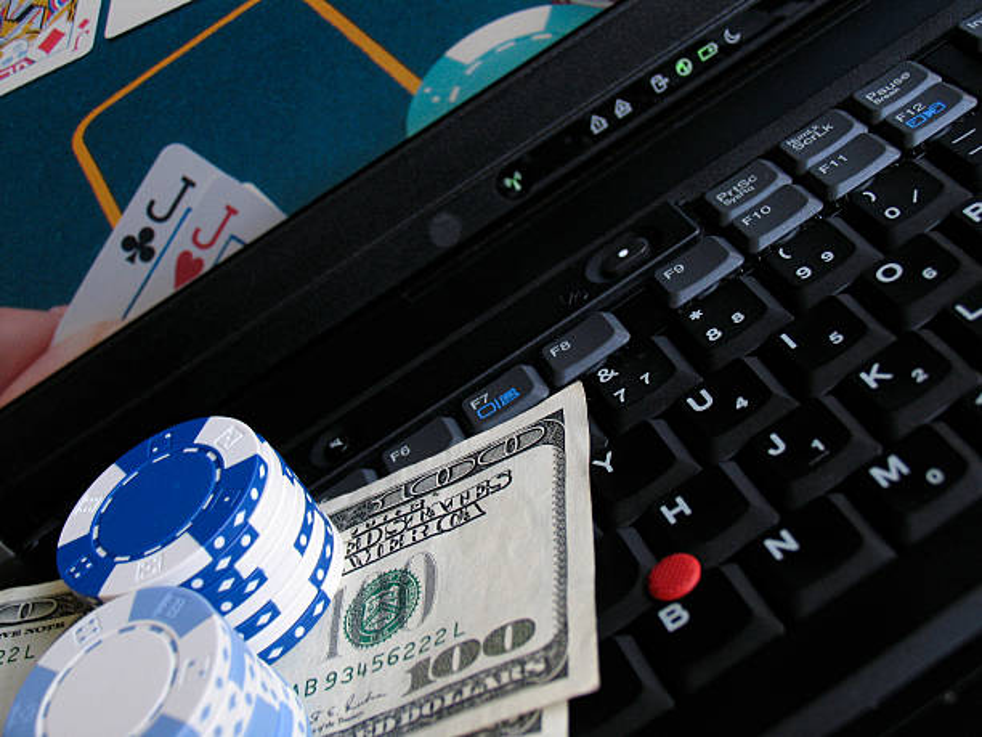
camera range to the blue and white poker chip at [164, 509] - 21.9 cm
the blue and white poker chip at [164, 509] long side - 3.8 cm
